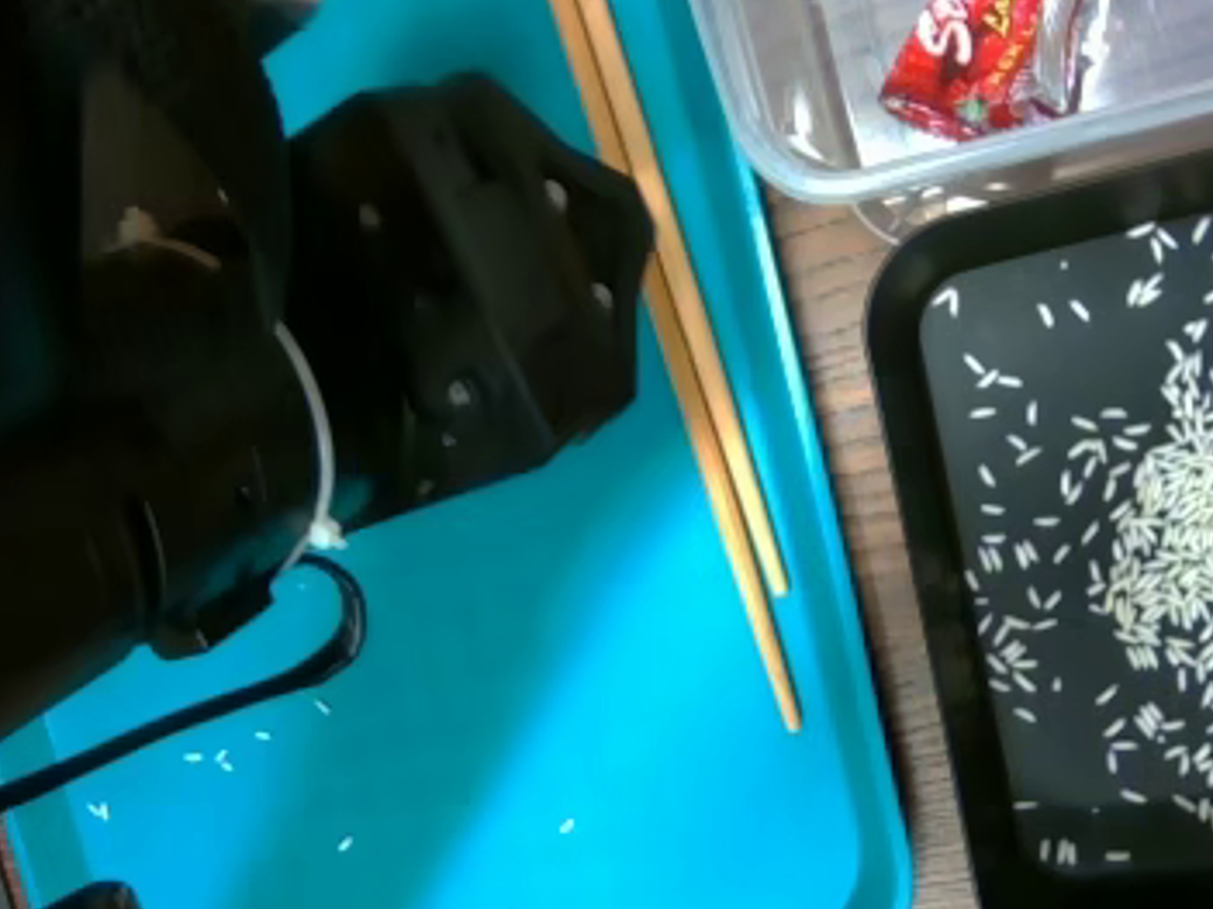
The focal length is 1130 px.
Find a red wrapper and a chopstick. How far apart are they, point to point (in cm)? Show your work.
Red wrapper: at (972, 88), depth: about 26.3 cm
Chopstick: at (741, 540), depth: about 30.7 cm
Offset in the image plane: about 11.9 cm
Depth offset = 30.7 - 26.3 = 4.4 cm
Straight-line distance = sqrt(offset in the image plane^2 + depth offset^2) = sqrt(11.9^2 + 4.4^2) = 12.7 cm
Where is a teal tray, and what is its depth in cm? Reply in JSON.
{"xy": [547, 824], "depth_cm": 34.1}
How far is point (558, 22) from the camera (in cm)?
29.8
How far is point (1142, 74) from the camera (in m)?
0.26
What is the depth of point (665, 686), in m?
0.32
